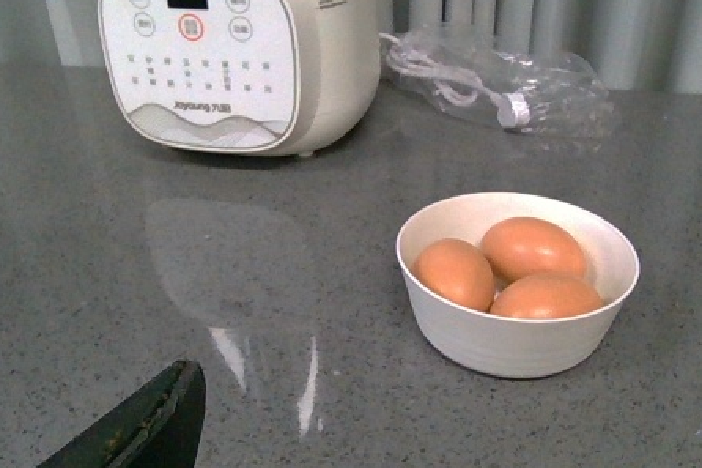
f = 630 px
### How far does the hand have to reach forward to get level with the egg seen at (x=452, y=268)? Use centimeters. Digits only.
18.3

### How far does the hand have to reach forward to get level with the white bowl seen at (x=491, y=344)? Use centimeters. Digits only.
14.4

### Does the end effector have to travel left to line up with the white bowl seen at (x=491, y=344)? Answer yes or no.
No

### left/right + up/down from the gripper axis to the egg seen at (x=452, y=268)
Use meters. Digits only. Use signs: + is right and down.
[0.019, 0.097]

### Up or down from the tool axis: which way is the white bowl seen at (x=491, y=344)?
down

